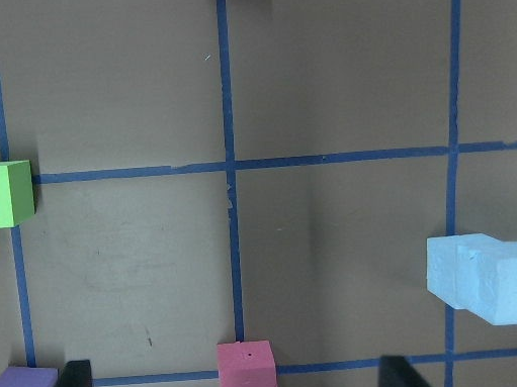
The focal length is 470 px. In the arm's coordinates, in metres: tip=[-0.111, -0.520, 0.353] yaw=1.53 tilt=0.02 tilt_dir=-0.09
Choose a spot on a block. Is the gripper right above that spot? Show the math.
Block: at (246, 364)
Spot straight below the gripper: (207, 210)
Offset right in the picture ≈ 0.040 m
Offset up in the picture ≈ -0.161 m
Picture right, in the arm's axes = (cos(yaw), sin(yaw)) = (cos(1.53), sin(1.53)) = (0.041, 0.999)
Picture up, in the arm's axes = (-sin(yaw), cos(yaw)) = (-0.999, 0.041)
Move = offset right * picture right + offset up * picture up = 0.040 * (0.041, 0.999) + (-0.161) * (-0.999, 0.041) = (0.162, 0.033) m
Goal = tip + move = (-0.111, -0.520) + (0.162, 0.033) = (0.051, -0.487) m
Distance to move = sqrt(0.162^2 + 0.033^2) = 0.165 m
Lined up (within 0.02 m)? 0.165 >= 0.02, so no
